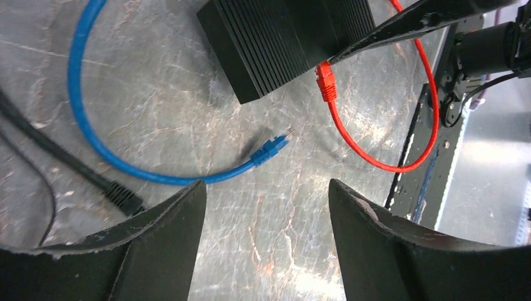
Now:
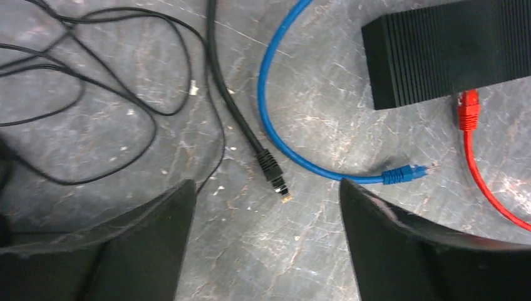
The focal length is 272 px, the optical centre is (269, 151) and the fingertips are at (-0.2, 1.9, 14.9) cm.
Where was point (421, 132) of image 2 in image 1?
[277, 114]
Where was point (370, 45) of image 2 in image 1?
[212, 34]
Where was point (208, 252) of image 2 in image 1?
out of view
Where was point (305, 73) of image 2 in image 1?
[137, 82]
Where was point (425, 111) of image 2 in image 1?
[276, 94]
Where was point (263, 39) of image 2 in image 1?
[64, 50]
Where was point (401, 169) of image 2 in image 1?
[264, 147]
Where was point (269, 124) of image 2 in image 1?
[107, 152]
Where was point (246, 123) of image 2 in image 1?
[75, 159]
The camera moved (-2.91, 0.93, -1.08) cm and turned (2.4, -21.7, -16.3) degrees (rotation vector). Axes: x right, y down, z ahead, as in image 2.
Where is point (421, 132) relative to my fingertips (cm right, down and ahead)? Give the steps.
Match in image 1: (277, 114)
Lens distortion: small, but the shift is too small to rely on once the turn is undone
Estimated depth ~ 23.0 cm
Right of the camera ~ 13.0 cm
Down from the camera ~ -1.7 cm
Offset = (right, down, depth) - fingertips = (13.0, -1.7, 23.0) - (-0.2, 1.9, 14.9) = (13.2, -3.6, 8.1) cm
Would the fingertips close on that exact spot? no
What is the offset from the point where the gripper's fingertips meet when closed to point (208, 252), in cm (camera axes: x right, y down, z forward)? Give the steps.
Match in image 1: out of view, so can't triangulate
Estimated depth ~ 21.1 cm
Right of the camera = (x - centre x) * depth / focal length = (208 - 269) * 21.1 / 272 = -4.7 cm
Down from the camera = (y - centre y) * depth / focal length = (252 - 151) * 21.1 / 272 = 7.8 cm
Offset = (right, down, depth) - fingertips = (-4.7, 7.8, 21.1) - (-0.2, 1.9, 14.9) = (-4.5, 5.9, 6.2) cm
Would the fingertips close on that exact spot? no
